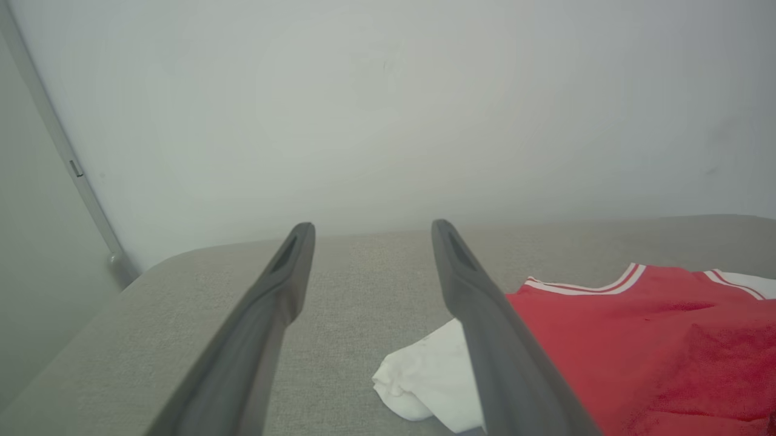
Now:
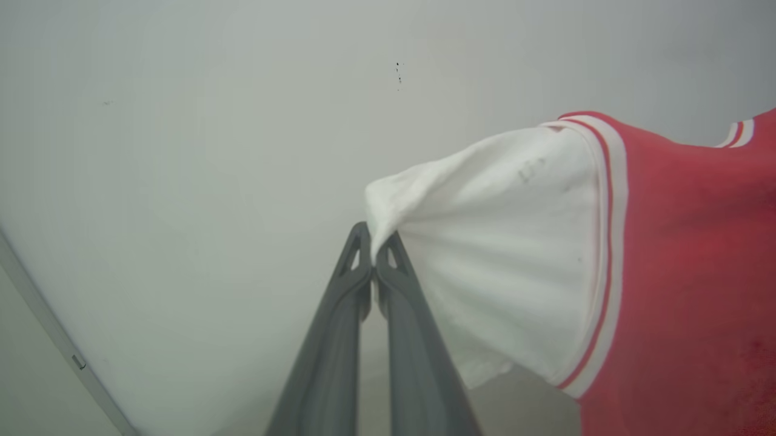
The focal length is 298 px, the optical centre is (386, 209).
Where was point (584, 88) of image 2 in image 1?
out of view
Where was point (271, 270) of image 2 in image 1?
[262, 109]
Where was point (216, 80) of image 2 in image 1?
out of view
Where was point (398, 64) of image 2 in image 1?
out of view
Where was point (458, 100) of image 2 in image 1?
out of view
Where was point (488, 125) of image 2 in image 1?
out of view
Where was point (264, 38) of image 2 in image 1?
out of view
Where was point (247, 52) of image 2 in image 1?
out of view
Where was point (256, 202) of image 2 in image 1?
[251, 24]
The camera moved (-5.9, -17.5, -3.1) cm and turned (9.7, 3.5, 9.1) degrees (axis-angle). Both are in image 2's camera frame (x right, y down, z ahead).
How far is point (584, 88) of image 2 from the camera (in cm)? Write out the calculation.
Match in image 1: out of view, so can't triangulate
Estimated depth ≈ 59.1 cm
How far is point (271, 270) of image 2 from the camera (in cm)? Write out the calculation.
Match in image 1: (262, 109)
Lens distortion: small
Without the rotation = (262, 109) rotated by (-9.7, -3.5, -9.1) degrees = (235, 182)
Shift in y = 182 − 270 = -88 px
Pixels from centre = 182 − 209 = -27 px
Depth = (focal length × move down − pixels from centre × move ahead) / shift = (298 × (-17.5) − (-27) × (-3.1)) / (-88) = (-5215 − 83.7) / (-88) = -5298.7 / (-88) = 60.2 cm
